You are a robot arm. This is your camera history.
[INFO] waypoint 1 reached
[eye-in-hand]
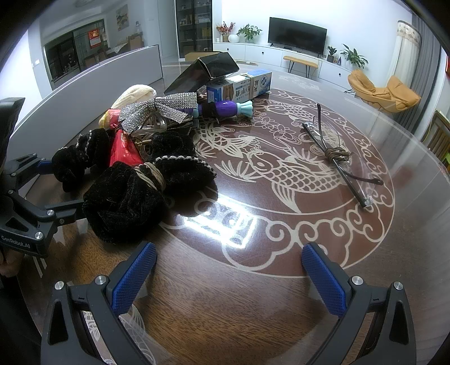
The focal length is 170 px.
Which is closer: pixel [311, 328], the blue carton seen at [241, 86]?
pixel [311, 328]

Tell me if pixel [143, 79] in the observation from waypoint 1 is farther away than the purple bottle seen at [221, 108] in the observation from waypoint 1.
yes

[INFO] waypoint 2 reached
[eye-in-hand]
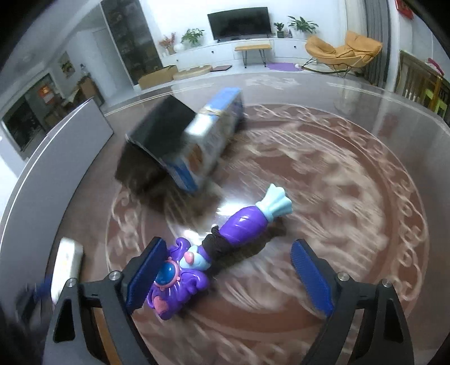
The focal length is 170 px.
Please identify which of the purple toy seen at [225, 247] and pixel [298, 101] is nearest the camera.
the purple toy seen at [225, 247]

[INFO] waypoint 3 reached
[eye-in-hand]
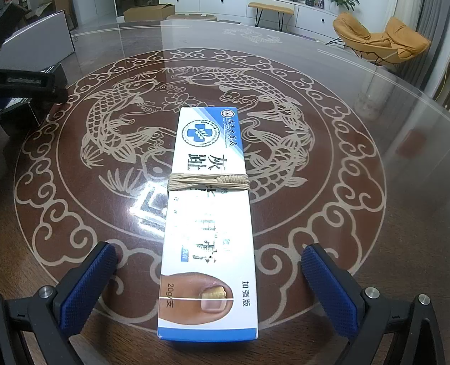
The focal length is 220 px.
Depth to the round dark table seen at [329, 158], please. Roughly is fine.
15 cm

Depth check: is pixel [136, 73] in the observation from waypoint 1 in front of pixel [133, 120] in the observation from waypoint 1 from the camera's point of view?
no

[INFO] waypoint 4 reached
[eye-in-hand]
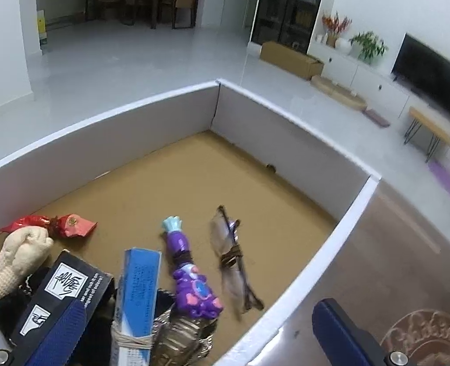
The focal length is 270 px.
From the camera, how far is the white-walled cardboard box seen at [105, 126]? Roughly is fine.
27 cm

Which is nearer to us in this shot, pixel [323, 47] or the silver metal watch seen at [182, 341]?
the silver metal watch seen at [182, 341]

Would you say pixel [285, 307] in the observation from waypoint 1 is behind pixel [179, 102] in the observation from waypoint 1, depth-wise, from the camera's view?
no

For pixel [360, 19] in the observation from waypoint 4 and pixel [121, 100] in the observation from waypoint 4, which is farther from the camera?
pixel [360, 19] in the observation from waypoint 4

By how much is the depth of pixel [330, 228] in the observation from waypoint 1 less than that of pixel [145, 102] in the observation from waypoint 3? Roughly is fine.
7 cm

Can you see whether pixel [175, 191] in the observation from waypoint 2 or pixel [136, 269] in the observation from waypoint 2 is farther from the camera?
pixel [175, 191] in the observation from waypoint 2

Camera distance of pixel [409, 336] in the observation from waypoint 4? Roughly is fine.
26 cm

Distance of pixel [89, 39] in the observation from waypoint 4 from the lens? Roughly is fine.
276 cm

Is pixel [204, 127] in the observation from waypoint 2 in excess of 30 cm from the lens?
no

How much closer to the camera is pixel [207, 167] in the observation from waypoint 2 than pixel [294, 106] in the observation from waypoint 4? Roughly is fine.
185 cm

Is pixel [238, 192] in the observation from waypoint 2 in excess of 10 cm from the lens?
yes

